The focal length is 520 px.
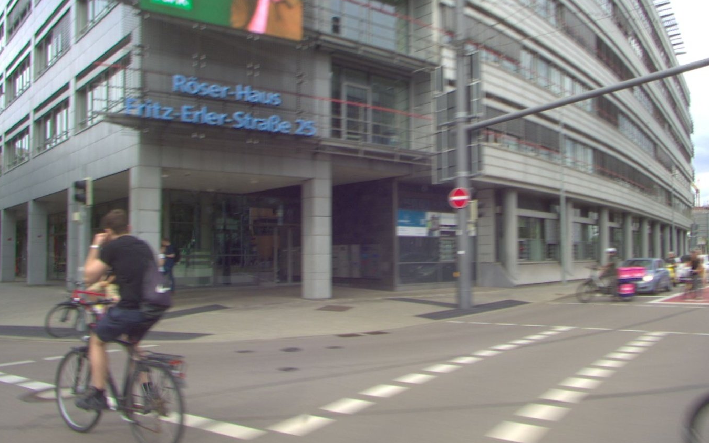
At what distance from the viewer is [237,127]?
47.8ft

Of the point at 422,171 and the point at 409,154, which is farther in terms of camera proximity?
the point at 422,171

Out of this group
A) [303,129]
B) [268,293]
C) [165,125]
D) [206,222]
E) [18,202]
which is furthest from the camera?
[18,202]

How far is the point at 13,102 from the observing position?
2853cm

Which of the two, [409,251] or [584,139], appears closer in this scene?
[409,251]

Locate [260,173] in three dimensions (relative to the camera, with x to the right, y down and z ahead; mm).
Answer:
(-2917, -1431, 16388)

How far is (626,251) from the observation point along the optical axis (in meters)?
35.4

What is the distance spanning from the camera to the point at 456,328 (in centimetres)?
1179

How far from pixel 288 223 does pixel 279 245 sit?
1.21 metres

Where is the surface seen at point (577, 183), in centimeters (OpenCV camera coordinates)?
(1162, -189, 2630)

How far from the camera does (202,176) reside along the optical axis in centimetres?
1660

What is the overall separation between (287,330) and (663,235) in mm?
49731

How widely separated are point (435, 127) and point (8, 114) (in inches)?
924

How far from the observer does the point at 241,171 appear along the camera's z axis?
16090mm

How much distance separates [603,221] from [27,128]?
31.6 m

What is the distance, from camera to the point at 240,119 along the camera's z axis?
1461 cm

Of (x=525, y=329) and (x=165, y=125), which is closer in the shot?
(x=525, y=329)

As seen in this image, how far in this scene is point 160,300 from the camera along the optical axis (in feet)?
13.0

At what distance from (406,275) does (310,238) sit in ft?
16.8

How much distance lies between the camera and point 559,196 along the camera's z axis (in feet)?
83.4

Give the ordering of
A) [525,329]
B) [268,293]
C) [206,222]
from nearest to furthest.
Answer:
[525,329] → [268,293] → [206,222]

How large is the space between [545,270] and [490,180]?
695cm

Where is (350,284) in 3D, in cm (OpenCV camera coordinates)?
(-18, 262, 2224)
